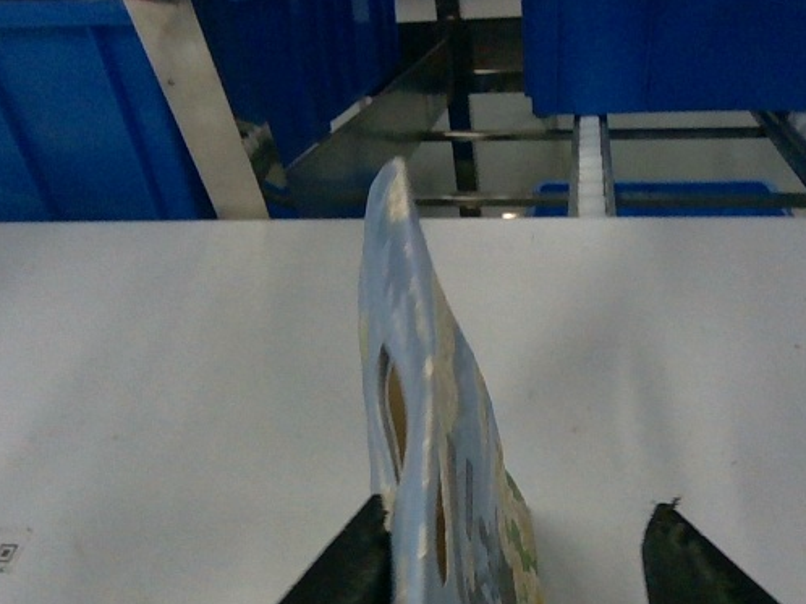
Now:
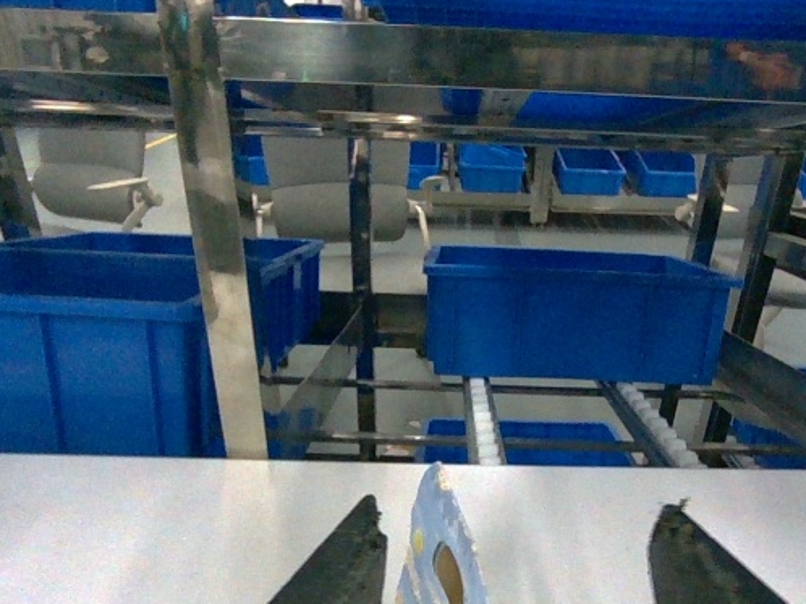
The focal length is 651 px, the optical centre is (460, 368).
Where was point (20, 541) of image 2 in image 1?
out of view
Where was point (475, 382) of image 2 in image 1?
[586, 122]
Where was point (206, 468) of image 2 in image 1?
[187, 233]
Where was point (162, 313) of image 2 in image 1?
[102, 9]
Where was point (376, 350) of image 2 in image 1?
[473, 97]
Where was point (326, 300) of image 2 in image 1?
[406, 36]
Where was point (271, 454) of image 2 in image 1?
[274, 212]
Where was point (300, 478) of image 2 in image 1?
[303, 243]
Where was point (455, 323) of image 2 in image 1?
[559, 37]
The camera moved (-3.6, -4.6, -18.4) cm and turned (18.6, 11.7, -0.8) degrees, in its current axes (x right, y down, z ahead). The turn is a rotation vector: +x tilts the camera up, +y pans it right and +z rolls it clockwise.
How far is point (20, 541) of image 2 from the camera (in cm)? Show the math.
In image 1: out of view, so can't triangulate
Estimated depth ~ 48.6 cm
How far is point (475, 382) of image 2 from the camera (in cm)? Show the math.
In image 1: (586, 122)
Lens distortion: small
Corrected for the turn = (586, 122) rotated by (-18.6, -11.7, 0.8) degrees = (449, 348)
Shift in y = 348 - 382 = -34 px
Pixels from centre = 348 - 368 = -20 px
Depth = (focal length * move down - pixels from centre * move ahead) / shift = (651 * (-4.6) - (-20) * (-18.4)) / (-34) = (-2994.6 - 368) / (-34) = -3362.6 / (-34) = 98.9 cm
